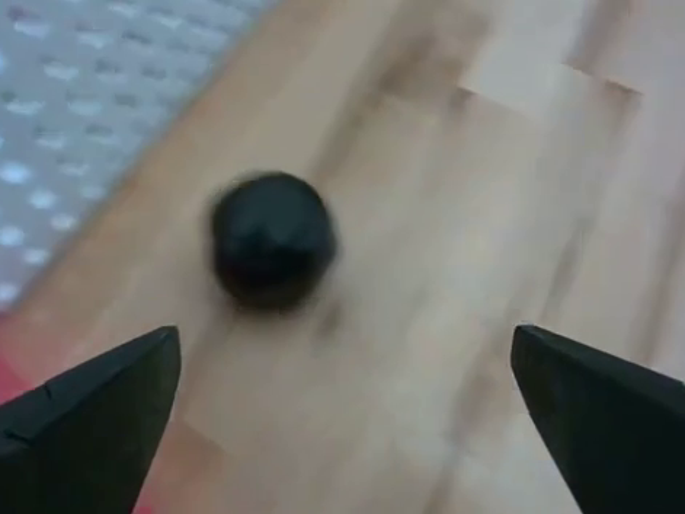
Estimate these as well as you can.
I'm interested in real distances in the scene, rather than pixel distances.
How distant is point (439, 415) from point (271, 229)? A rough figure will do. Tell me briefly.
approx 10 cm

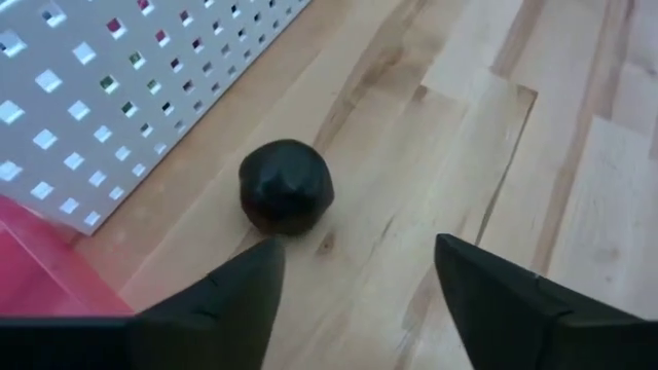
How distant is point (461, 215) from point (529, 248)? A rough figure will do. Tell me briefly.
approx 5 cm

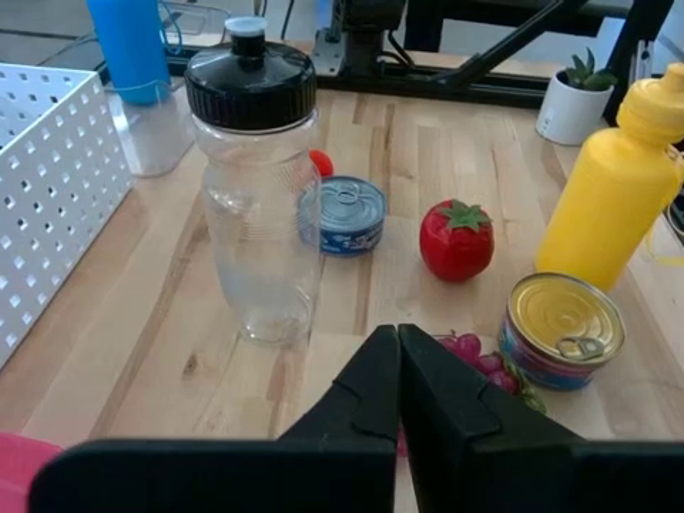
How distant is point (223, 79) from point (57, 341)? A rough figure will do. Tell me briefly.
approx 26 cm

